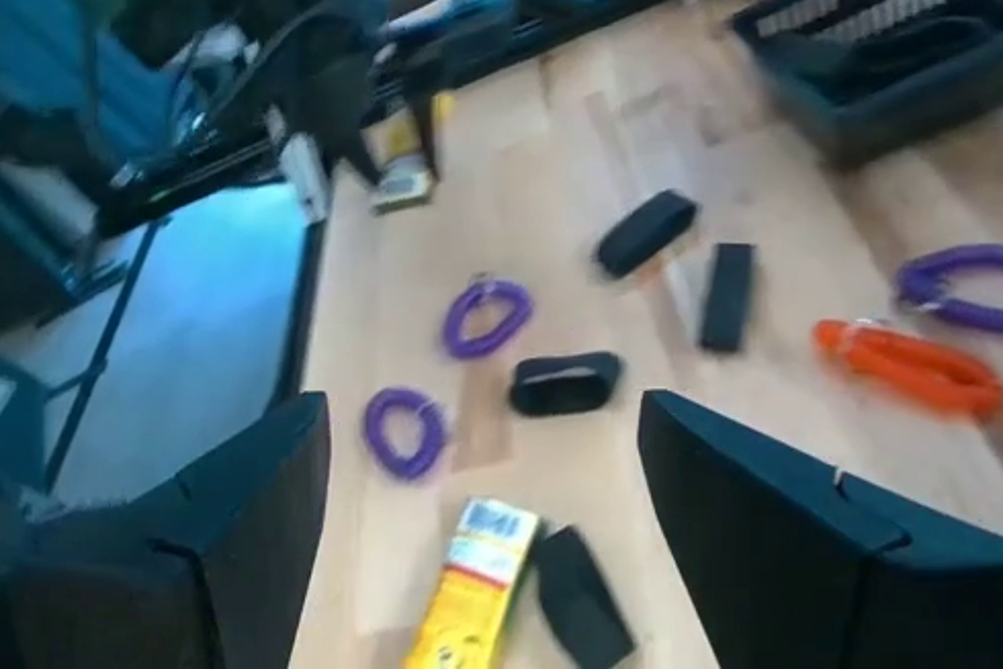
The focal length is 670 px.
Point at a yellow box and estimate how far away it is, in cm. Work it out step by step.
Location: (465, 631)
Edges: (440, 580), (511, 607)
Size in the image = sqrt((511 - 440)^2 + (607 - 580)^2) = 76 px
Actual size: about 3.1 cm
Depth = focal length * actual size / size in the image = 670 * 3.1 / 76 = 27.3 cm
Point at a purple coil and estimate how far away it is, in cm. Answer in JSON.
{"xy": [924, 273], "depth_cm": 28.2}
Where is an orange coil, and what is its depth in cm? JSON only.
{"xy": [928, 371], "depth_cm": 25.8}
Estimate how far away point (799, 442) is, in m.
0.268
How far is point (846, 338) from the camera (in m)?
0.272
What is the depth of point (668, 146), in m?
0.406
